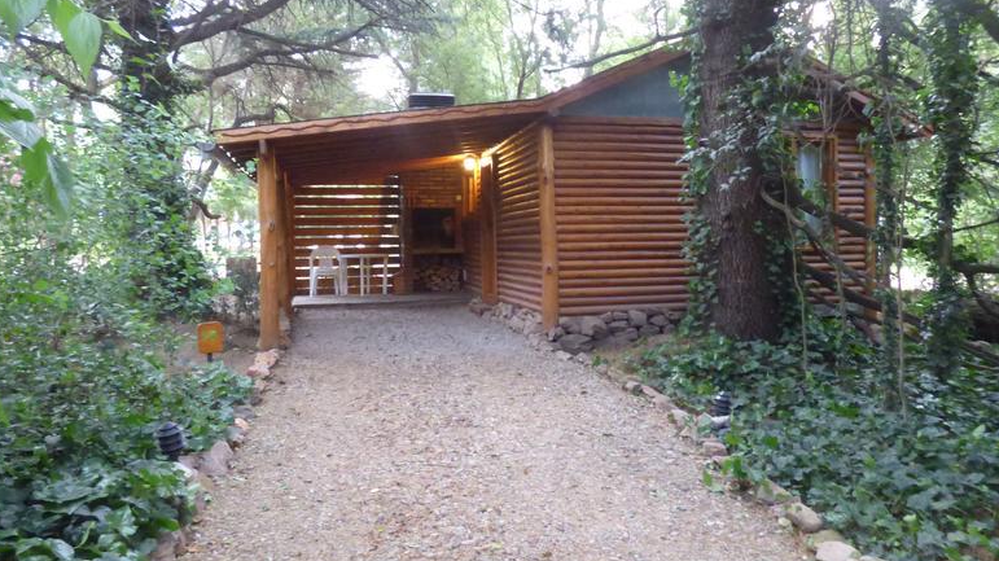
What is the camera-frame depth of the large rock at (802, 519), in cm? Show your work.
Edges: (787, 505), (819, 530)
Real size across the view ≈ 19.8 cm
Size in the image = sqrt((819 - 787)^2 + (530 - 505)^2) = 41 px
Focal length ≈ 650 px
Depth = focal length * real size / size in the image = 650 * 19.8 / 41 = 313.9 cm
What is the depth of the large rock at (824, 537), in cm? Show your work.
Edges: (805, 546), (839, 533)
Real size across the view ≈ 17.0 cm
Size in the image = sqrt((839 - 805)^2 + (546 - 533)^2) = 36 px
Depth = focal length * real size / size in the image = 650 * 17.0 / 36 = 306.9 cm
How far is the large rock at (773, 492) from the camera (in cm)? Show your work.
Edges: (756, 484), (792, 502)
Real size across the view ≈ 21.3 cm
Size in the image = sqrt((792 - 756)^2 + (502 - 484)^2) = 40 px
Depth = focal length * real size / size in the image = 650 * 21.3 / 40 = 346.1 cm
